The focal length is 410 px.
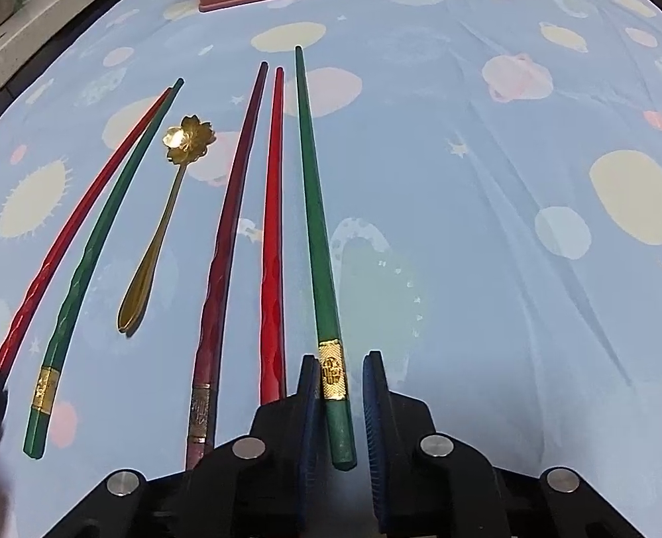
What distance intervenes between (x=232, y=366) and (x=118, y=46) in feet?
1.155

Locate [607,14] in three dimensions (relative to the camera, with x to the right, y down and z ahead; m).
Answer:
(0.230, -0.214, 0.235)

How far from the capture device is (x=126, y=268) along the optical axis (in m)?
0.164

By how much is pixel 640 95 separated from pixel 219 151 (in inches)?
9.57

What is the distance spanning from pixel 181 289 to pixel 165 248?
0.080 ft

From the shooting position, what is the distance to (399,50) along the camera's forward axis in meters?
0.220

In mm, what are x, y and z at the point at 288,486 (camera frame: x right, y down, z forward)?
(-8, 42, 71)

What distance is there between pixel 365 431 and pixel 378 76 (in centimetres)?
18.0

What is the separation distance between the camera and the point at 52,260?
17.7cm

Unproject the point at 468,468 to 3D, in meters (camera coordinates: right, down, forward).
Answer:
(0.026, 0.038, 0.069)

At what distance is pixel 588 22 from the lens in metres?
0.227

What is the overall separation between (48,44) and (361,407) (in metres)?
0.583

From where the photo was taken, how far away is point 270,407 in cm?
9.8

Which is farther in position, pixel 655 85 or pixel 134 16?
pixel 134 16

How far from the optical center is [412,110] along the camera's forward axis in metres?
0.187

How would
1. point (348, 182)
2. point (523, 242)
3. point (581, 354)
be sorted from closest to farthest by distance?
point (581, 354) → point (523, 242) → point (348, 182)

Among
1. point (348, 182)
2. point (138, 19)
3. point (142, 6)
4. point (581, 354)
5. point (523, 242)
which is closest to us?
point (581, 354)

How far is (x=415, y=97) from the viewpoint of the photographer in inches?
7.56

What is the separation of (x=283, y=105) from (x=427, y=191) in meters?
0.097

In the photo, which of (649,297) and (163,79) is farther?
(163,79)

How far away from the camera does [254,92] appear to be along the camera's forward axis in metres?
0.217

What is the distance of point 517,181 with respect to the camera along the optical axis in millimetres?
154

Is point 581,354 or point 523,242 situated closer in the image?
point 581,354
